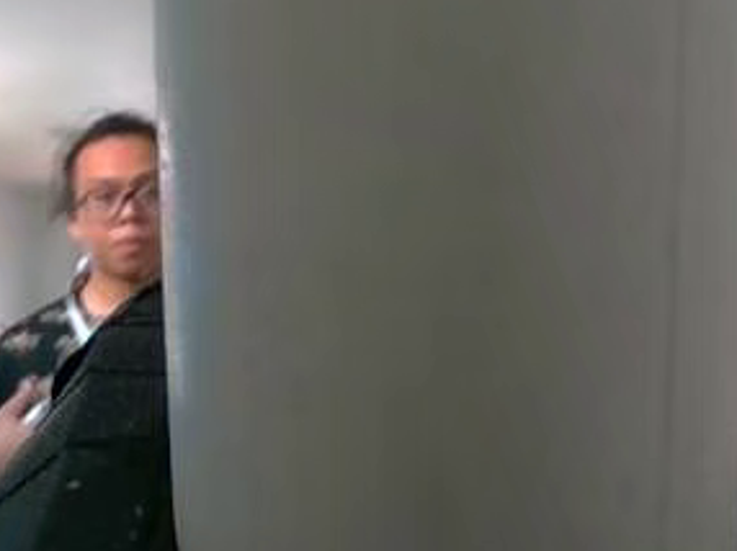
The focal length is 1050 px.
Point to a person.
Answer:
[70,320]

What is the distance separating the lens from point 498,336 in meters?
0.055

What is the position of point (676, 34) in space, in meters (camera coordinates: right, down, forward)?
(0.016, -0.013, 0.056)

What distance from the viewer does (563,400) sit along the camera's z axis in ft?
0.184

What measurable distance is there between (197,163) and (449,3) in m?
0.017

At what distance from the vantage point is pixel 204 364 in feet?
0.198

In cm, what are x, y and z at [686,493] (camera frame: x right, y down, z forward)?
(1.7, 1.2, 5.9)

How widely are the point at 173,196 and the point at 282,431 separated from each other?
0.050 feet

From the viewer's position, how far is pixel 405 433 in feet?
0.183

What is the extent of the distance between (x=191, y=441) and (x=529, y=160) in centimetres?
2.6

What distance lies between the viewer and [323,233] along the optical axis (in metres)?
0.055

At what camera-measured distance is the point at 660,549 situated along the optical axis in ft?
0.194

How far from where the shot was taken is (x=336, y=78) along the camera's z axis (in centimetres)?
5.4

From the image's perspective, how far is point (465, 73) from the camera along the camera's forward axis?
2.09 inches
